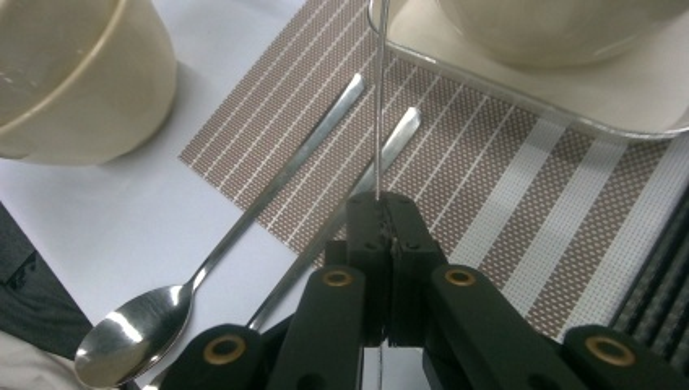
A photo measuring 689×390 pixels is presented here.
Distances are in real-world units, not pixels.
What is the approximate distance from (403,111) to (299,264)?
8.8 centimetres

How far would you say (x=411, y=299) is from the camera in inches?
3.18

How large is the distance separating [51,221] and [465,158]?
0.777 ft

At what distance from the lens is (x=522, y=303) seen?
131 mm

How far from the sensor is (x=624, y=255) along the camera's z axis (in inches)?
5.01

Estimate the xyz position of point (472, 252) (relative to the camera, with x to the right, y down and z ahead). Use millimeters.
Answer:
(51, 23, 141)

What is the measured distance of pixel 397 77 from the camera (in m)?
0.18

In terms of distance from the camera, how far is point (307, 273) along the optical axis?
0.16 m

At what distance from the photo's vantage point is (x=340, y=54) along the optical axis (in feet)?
0.64

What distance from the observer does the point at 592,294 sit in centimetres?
12.6

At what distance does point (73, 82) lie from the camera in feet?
0.47

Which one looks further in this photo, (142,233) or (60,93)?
(142,233)

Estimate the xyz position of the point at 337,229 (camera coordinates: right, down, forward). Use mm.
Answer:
(-3, 16, 160)

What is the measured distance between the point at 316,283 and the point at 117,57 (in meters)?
0.15

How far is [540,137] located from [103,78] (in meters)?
0.19

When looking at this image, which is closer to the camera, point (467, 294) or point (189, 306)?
point (467, 294)

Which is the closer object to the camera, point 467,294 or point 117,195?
point 467,294

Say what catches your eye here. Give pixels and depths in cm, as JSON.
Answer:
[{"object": "thin metal utensil", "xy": [377, 104], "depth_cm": 17.4}, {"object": "square plate", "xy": [569, 98], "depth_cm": 15.0}]
